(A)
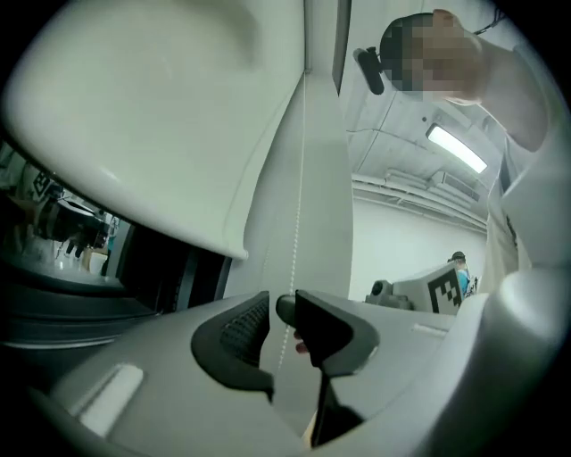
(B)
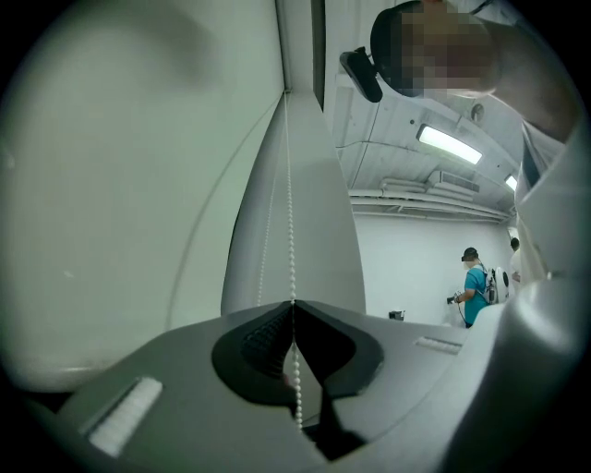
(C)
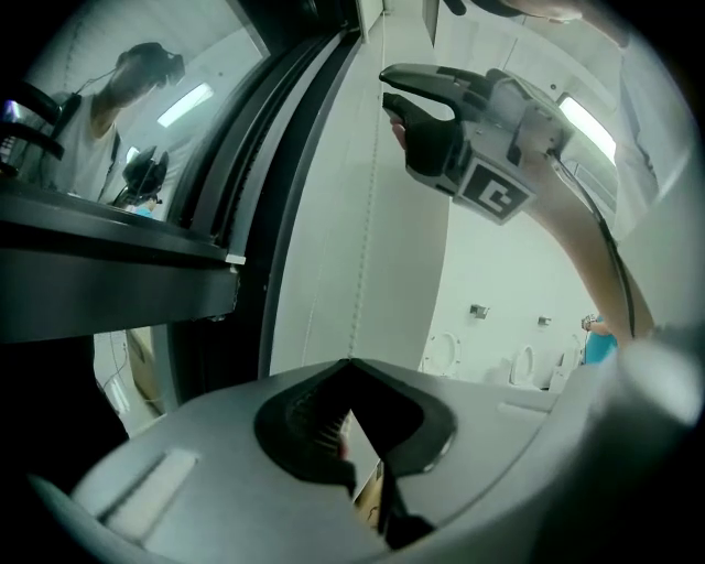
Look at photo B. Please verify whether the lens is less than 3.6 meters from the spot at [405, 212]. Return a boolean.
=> true
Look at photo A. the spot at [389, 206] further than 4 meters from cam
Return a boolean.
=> false
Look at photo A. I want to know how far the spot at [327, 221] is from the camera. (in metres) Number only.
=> 0.267
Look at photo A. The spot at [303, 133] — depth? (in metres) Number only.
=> 0.371
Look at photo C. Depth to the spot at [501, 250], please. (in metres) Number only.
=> 1.650
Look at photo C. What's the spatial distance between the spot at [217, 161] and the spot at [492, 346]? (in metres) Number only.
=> 2.597
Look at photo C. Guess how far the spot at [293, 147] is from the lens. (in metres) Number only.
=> 0.214
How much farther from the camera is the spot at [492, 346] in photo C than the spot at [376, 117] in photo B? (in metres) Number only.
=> 0.460
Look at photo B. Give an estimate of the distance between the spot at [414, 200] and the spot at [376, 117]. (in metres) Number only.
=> 1.422
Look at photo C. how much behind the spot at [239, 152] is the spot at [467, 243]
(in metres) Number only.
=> 1.552
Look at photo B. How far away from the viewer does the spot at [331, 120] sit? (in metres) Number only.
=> 1.081
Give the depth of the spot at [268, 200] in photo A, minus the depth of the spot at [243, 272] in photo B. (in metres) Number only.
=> 0.073
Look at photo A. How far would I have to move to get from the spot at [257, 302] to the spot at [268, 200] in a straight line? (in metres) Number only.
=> 0.233
